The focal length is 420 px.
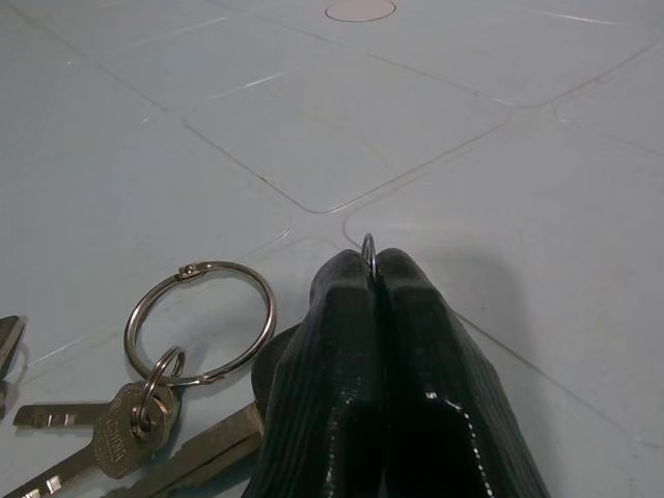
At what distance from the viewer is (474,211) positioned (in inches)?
5.57

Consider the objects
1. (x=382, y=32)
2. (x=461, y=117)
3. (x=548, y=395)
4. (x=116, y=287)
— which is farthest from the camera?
(x=382, y=32)

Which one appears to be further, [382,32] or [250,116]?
[382,32]

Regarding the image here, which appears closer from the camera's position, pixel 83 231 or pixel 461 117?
pixel 83 231

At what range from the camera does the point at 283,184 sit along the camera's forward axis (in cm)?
16.2

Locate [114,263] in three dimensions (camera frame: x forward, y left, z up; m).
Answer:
(0.139, 0.071, -0.006)

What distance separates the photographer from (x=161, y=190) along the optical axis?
16.6 cm

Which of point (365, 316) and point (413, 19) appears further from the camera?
point (413, 19)

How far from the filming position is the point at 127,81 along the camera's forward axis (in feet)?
0.793

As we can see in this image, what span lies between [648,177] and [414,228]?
84 mm

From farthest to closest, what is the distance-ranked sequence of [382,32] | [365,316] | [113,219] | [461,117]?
[382,32], [461,117], [113,219], [365,316]

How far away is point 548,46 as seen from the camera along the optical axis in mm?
226

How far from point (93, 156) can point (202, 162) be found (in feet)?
0.174

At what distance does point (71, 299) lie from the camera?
0.130m

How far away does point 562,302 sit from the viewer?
11.3 cm

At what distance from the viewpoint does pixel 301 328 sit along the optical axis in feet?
0.262

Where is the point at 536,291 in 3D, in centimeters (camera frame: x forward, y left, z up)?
(11.7, -5.7, -1.3)

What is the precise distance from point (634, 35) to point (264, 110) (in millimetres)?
198

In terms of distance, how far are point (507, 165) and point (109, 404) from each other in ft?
0.485

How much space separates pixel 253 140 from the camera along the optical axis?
185 mm

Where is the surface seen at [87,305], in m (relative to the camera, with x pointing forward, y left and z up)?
(0.128, 0.074, -0.019)

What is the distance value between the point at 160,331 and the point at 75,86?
195mm

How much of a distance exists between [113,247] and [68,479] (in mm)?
75
